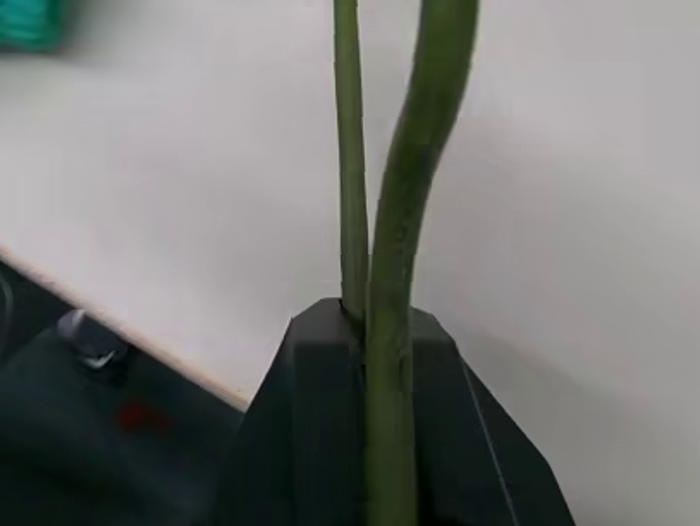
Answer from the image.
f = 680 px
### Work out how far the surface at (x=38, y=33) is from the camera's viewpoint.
119 millimeters

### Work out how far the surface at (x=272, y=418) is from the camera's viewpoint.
66 millimeters

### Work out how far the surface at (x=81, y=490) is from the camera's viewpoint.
838 millimeters

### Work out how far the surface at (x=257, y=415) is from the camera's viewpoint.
66 millimeters

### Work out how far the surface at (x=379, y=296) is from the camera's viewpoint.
66 millimeters

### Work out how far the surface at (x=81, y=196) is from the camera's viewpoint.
122 millimeters

